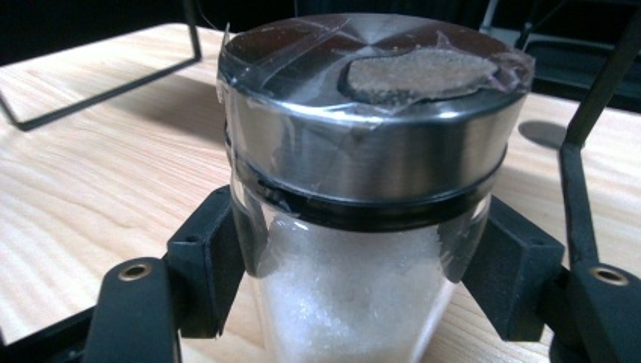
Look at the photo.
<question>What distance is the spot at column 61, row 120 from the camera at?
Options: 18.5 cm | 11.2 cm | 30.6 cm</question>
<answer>30.6 cm</answer>
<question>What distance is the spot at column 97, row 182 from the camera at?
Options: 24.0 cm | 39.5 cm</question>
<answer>24.0 cm</answer>
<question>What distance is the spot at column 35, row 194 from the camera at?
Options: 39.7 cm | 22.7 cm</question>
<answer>22.7 cm</answer>
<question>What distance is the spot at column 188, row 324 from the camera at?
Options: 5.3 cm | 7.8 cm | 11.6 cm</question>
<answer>7.8 cm</answer>
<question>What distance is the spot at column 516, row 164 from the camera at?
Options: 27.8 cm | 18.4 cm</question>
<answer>27.8 cm</answer>
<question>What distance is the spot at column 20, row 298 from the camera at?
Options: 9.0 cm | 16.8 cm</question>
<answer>16.8 cm</answer>
